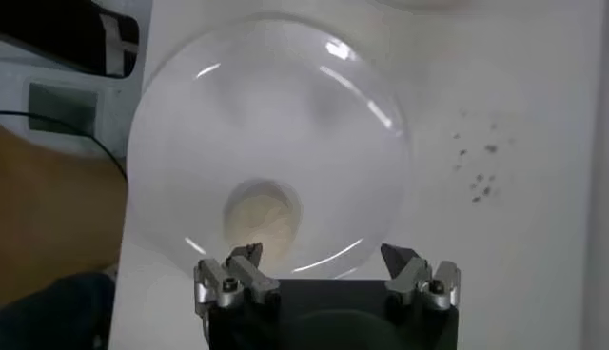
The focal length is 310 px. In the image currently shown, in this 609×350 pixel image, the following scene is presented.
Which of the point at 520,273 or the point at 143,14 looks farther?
the point at 143,14

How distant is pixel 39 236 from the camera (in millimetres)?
1076

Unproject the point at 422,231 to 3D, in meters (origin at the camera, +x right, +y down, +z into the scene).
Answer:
(0.149, 0.071, 0.402)

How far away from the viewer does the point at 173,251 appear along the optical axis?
1.159 feet

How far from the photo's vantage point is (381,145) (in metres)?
0.386

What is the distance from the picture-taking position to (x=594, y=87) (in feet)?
1.408

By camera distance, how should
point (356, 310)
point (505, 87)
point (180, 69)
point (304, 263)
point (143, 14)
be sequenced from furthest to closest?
point (143, 14) → point (505, 87) → point (304, 263) → point (180, 69) → point (356, 310)

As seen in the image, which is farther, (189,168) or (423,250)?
(423,250)

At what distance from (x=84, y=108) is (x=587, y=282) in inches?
44.37

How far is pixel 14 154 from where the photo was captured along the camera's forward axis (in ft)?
3.413

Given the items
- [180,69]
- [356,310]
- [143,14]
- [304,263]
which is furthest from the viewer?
[143,14]

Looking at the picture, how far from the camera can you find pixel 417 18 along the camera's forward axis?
404 mm

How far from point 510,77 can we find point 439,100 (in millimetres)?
108

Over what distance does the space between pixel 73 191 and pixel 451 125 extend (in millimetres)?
1198

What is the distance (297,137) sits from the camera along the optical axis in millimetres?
379

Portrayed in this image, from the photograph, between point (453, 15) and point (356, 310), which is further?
point (453, 15)

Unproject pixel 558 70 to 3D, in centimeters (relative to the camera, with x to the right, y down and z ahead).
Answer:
(34.4, -14.5, 42.5)

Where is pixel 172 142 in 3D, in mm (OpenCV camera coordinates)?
(-154, -39, 352)

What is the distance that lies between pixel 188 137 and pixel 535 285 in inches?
19.32

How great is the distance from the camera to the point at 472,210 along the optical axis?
0.411 metres

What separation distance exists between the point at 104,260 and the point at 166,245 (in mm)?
957

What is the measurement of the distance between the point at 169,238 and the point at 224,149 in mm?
118

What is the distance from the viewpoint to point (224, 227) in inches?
14.44
